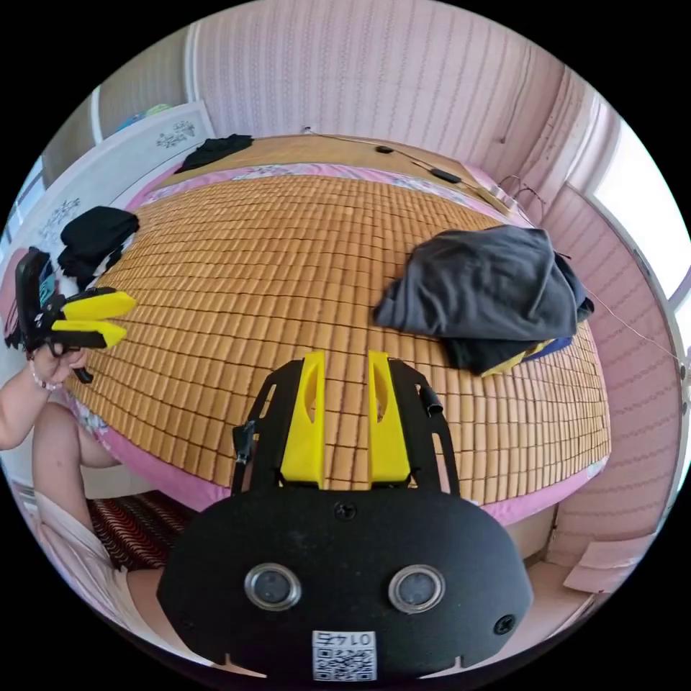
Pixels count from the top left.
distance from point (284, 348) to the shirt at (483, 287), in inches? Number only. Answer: 12.5
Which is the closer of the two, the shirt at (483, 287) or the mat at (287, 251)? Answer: shirt
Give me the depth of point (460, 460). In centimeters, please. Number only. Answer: 22.3
